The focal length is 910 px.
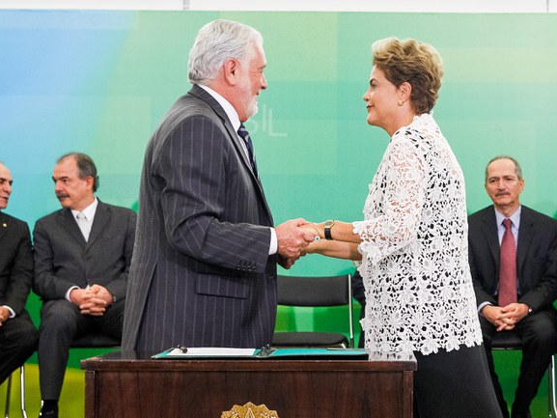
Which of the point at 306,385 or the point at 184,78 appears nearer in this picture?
the point at 306,385

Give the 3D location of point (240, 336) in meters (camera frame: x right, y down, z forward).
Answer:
(-0.11, 0.37, 2.68)

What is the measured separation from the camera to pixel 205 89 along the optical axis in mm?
2896

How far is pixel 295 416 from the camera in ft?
6.83

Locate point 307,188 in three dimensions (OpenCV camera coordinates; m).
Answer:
(0.20, -0.14, 6.43)

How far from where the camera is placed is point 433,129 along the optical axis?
289 centimetres

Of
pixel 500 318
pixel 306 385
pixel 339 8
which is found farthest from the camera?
pixel 339 8

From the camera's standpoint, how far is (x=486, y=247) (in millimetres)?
5978

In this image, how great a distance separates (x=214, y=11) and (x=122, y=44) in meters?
0.70

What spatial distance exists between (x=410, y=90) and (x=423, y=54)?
13cm

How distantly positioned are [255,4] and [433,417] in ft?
15.2

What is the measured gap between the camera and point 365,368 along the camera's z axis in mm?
2078

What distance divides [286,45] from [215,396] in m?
4.65

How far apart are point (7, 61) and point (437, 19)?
304 cm

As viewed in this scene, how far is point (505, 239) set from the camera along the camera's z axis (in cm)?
602

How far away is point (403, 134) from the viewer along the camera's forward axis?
2.81 m

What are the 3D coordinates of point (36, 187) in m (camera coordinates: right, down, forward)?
(-1.69, -0.15, 6.44)

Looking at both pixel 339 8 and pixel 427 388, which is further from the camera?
pixel 339 8

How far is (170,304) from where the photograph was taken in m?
2.62

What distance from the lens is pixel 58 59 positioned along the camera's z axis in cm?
648

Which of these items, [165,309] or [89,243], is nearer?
[165,309]

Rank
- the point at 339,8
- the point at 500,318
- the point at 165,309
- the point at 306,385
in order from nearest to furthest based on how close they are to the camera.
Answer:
1. the point at 306,385
2. the point at 165,309
3. the point at 500,318
4. the point at 339,8

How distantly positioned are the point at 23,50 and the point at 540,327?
397 centimetres
